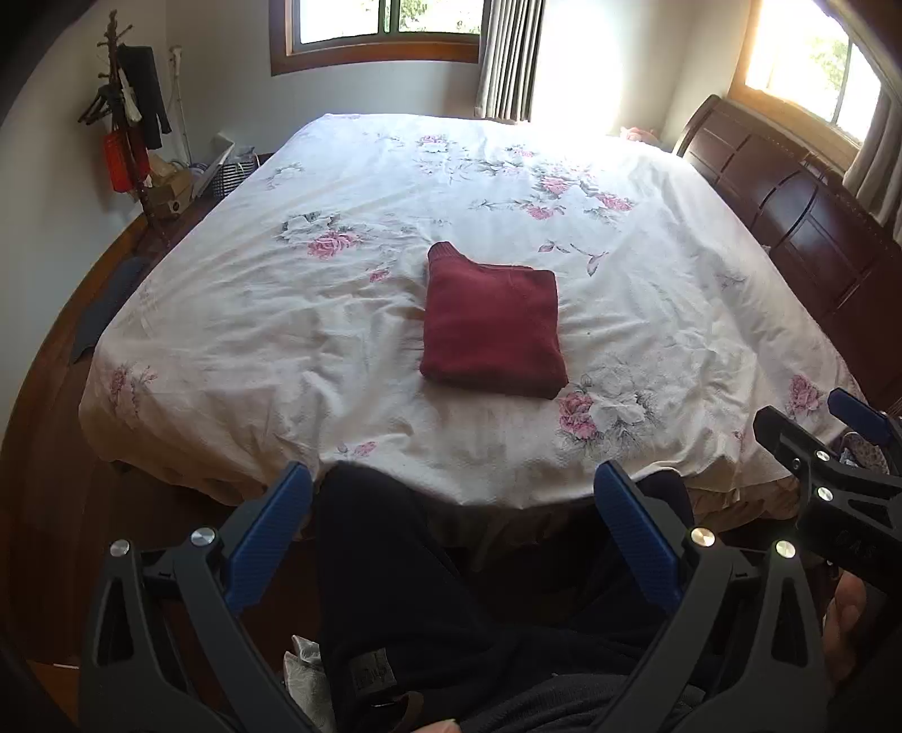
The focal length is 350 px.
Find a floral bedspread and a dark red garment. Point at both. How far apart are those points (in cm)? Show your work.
Floral bedspread: at (282, 350), depth ≈ 54.4 cm
Dark red garment: at (494, 327), depth ≈ 55.0 cm
Gap across the image ≈ 36.0 cm
Depth gap = 55.0 − 54.4 = 0.6 cm
Total distance = √(gap across the image² + depth gap²) = √(36.0² + 0.6²) = 36.0 cm
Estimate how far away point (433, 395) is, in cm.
52.2
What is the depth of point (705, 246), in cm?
78.7
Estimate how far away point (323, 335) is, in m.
0.568
